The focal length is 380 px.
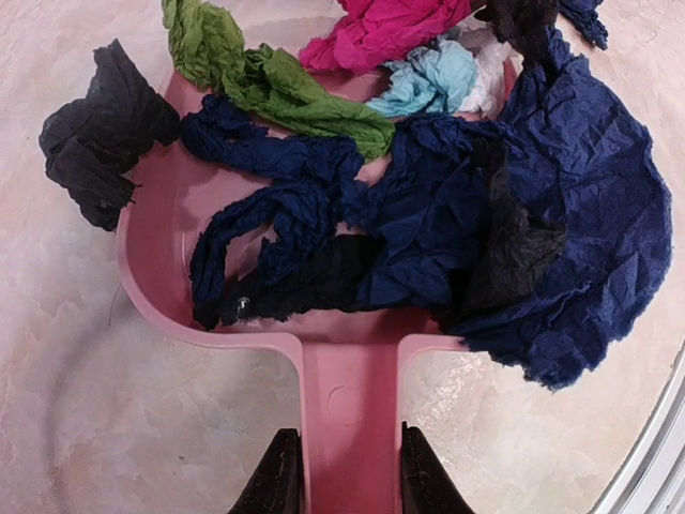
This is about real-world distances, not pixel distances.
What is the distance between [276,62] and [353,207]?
59 mm

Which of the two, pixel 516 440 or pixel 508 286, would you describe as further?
pixel 516 440

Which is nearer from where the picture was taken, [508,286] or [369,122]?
[508,286]

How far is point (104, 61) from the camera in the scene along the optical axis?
0.08 metres

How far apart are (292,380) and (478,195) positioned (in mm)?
84

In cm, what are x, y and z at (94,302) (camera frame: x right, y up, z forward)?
(-9.4, -1.7, 12.2)

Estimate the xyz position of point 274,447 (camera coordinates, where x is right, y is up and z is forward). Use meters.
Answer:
(-0.016, -0.043, 0.078)

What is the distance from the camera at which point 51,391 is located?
114 mm

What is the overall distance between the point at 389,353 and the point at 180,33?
12.7 cm

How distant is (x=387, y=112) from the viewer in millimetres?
126

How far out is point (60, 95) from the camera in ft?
0.45

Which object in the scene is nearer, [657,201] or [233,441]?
[657,201]

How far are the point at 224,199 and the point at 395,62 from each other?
0.08m

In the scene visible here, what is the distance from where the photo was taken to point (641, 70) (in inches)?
6.46

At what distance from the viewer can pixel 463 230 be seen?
0.346ft

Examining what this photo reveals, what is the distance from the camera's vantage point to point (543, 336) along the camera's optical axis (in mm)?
79

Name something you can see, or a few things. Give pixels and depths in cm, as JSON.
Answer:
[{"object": "pink dustpan", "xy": [149, 252], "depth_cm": 10.8}, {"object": "table", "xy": [107, 407], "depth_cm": 11.5}]

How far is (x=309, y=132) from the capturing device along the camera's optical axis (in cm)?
12.6
